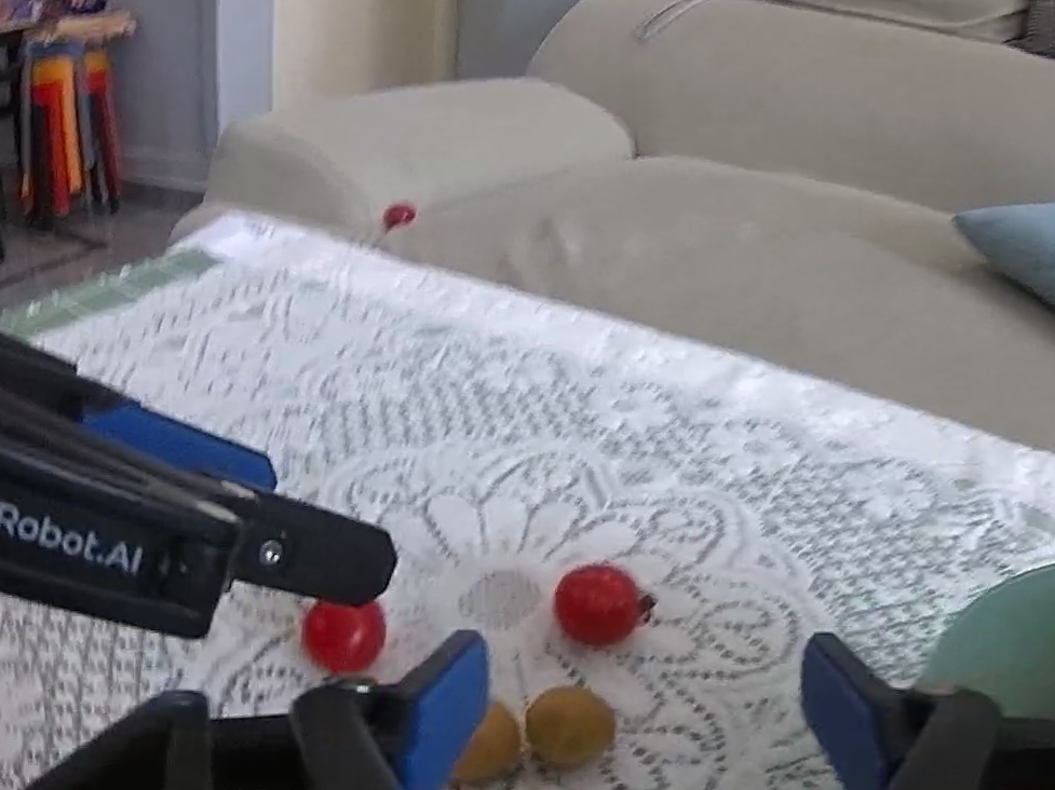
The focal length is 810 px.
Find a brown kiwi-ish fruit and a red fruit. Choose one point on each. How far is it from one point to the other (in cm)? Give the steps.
Brown kiwi-ish fruit: at (572, 725), depth ≈ 23.9 cm
Red fruit: at (596, 603), depth ≈ 28.7 cm
Gap in the image plane ≈ 3.0 cm
Depth gap = 28.7 - 23.9 = 4.8 cm
Straight-line distance = √(gap in the image plane² + depth gap²) = √(3.0² + 4.8²) = 5.7 cm
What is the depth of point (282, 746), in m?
0.08
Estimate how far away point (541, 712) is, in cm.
24.1
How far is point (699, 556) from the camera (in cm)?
34.9
